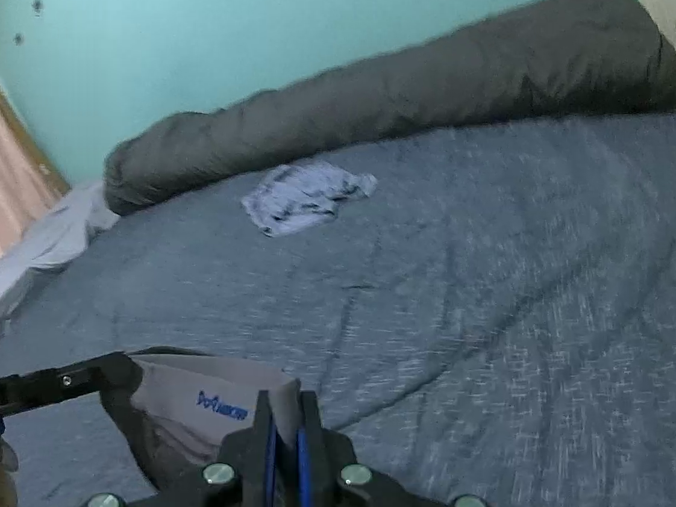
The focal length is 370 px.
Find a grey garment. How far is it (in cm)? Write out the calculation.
Location: (297, 197)
Endpoints: (248, 214), (355, 174)
Apparent span = sqrt((355 - 248)^2 + (214 - 174)^2) = 114 px
Actual span ≈ 23.0 cm
Distance = focal length * actual span / apparent span = 370 * 23.0 / 114 = 74.6 cm
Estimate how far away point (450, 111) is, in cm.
62.7
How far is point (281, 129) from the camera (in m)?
0.826
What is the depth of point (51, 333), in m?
0.761
